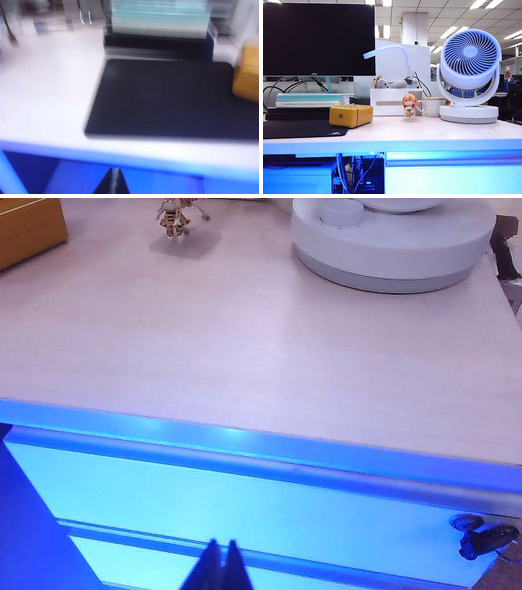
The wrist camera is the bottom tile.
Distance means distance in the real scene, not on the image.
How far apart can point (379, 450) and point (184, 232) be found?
331 mm

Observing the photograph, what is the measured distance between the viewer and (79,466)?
360 mm

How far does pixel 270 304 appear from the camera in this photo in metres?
0.39

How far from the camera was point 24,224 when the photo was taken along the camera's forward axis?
0.43 metres

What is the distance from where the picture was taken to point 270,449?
0.28 metres

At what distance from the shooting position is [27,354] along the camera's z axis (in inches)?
13.30

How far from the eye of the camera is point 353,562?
1.297 ft

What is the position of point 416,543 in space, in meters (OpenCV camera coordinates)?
(0.131, 0.125, 0.349)

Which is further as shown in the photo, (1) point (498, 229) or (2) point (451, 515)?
(1) point (498, 229)

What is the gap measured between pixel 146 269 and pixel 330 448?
11.42 inches

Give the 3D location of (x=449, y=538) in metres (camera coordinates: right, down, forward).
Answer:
(0.152, 0.116, 0.336)

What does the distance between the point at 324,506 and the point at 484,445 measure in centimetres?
12.9

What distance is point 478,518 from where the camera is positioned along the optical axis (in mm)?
308

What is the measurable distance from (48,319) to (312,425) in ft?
0.86

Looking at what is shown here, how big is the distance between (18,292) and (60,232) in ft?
0.35

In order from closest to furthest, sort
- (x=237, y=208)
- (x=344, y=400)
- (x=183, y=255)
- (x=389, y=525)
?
(x=344, y=400) < (x=389, y=525) < (x=183, y=255) < (x=237, y=208)

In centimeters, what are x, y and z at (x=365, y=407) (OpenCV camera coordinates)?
(7.4, 1.0, 29.3)

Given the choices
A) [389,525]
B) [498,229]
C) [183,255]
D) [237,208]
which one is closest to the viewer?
[389,525]

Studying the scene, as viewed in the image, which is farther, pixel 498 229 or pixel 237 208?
pixel 498 229

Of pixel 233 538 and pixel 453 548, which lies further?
pixel 233 538

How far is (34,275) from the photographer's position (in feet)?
1.41

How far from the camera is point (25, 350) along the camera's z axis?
1.118 ft

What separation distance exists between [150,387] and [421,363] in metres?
0.21
